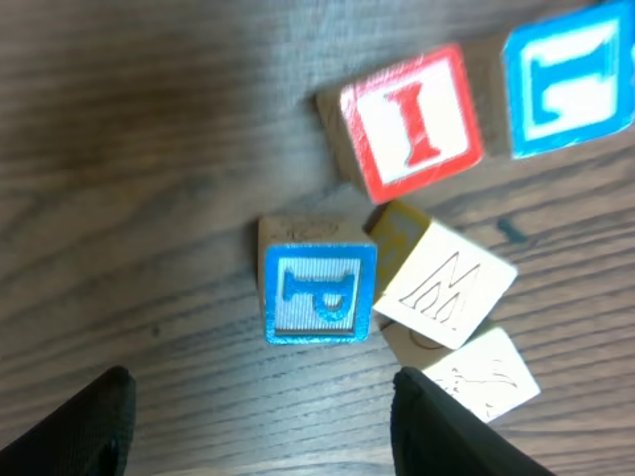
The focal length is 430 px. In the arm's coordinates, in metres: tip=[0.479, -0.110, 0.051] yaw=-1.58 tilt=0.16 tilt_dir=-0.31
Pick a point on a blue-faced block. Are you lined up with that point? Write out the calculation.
Blue-faced block: at (568, 65)
Spot straight below the gripper: (246, 287)
Error right in the picture ≈ 0.075 m
Error up in the picture ≈ 0.070 m
Picture right, in the arm's axes = (cos(yaw), sin(yaw)) = (cos(-1.58), sin(-1.58)) = (-0.009, -1.000)
Picture up, in the arm's axes = (-sin(yaw), cos(yaw)) = (1.000, -0.009)
Move = error right × picture right + error up × picture up = 0.075 × (-0.009, -1.000) + 0.070 × (1.000, -0.009) = (0.069, -0.076) m
Target = tip + move = (0.479, -0.110) + (0.069, -0.076) = (0.548, -0.186) m
Length of the move = √(0.069² + (-0.076)²) = 0.103 m
Lined up (within 0.02 m)? 0.103 ≥ 0.02, so no
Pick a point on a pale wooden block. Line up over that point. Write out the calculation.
Pale wooden block: at (483, 374)
Spot straight below the gripper: (246, 287)
Error right in the picture ≈ 0.071 m
Error up in the picture ≈ -0.017 m
Picture right, in the arm's axes = (cos(yaw), sin(yaw)) = (cos(-1.58), sin(-1.58)) = (-0.009, -1.000)
Picture up, in the arm's axes = (-sin(yaw), cos(yaw)) = (1.000, -0.009)
Move = error right × picture right + error up × picture up = 0.071 × (-0.009, -1.000) + (-0.017) × (1.000, -0.009) = (-0.018, -0.071) m
Target = tip + move = (0.479, -0.110) + (-0.018, -0.071) = (0.461, -0.181) m
Length of the move = √((-0.018)² + (-0.071)²) = 0.073 m
Already lined up (within 0.02 m)? 0.073 ≥ 0.02, so no
